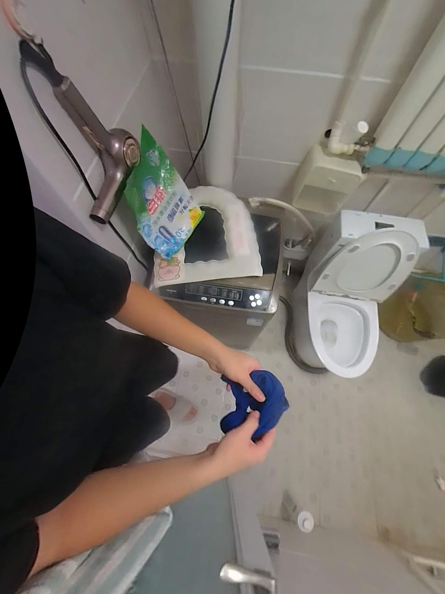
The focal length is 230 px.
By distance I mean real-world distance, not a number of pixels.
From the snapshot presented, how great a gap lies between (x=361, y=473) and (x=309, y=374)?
1.843ft

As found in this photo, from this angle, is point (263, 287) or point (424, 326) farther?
point (424, 326)

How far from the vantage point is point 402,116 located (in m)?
0.692

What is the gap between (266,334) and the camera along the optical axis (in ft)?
5.208

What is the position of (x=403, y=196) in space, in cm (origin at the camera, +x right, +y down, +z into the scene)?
(77.3, -42.7, 97.6)

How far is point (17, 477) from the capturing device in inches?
16.94

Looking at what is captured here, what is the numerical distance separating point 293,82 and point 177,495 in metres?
1.083

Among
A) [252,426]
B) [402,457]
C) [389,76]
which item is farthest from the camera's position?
[402,457]

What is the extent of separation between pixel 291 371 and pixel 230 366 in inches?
44.73

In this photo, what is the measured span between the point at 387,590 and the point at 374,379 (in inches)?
35.64

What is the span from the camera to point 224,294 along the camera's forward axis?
81.0 centimetres

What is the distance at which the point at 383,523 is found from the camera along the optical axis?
1.165 metres

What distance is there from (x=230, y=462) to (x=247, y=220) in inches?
28.79

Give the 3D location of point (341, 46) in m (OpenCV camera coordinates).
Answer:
(0.324, -0.680, 0.622)

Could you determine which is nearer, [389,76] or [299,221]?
[389,76]

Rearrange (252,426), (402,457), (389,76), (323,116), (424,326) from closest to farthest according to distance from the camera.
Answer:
(252,426)
(389,76)
(323,116)
(402,457)
(424,326)

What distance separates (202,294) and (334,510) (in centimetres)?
133.1

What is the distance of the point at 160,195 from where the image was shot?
0.723 m

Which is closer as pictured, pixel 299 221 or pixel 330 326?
pixel 299 221

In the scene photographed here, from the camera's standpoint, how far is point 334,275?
43.40 inches

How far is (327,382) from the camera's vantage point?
1444mm

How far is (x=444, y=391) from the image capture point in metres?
1.387

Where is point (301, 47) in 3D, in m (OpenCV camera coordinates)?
(0.213, -0.675, 0.621)
